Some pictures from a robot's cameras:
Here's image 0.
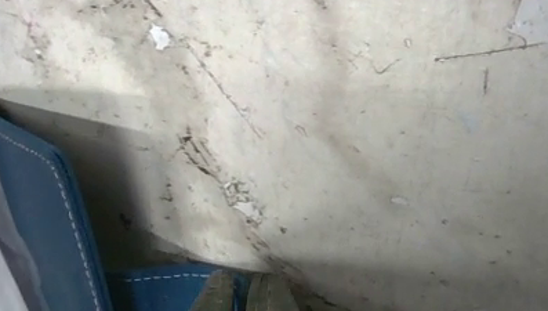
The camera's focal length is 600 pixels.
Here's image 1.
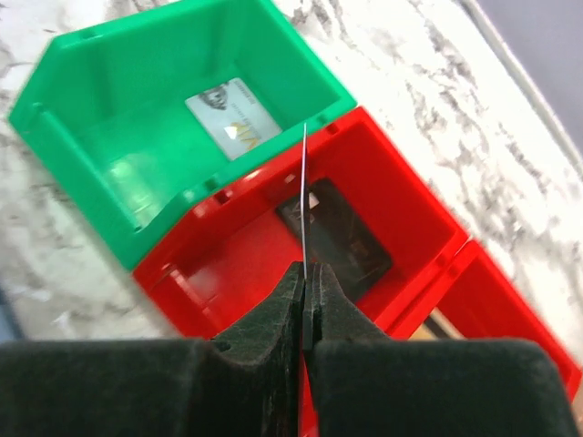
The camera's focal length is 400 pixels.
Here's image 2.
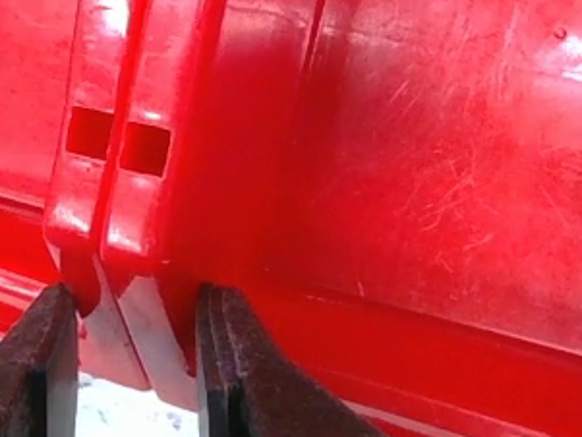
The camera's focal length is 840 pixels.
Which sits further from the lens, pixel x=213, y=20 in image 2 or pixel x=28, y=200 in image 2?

Pixel x=28, y=200 in image 2.

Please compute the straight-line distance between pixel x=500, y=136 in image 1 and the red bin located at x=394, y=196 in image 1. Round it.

Around 23cm.

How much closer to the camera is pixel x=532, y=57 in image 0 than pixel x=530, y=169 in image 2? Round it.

9cm.

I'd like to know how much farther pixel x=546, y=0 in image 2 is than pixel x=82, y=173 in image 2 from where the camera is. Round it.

Around 5cm.

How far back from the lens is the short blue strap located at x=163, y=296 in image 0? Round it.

Around 18cm.

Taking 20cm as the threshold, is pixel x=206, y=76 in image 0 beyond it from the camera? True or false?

False.

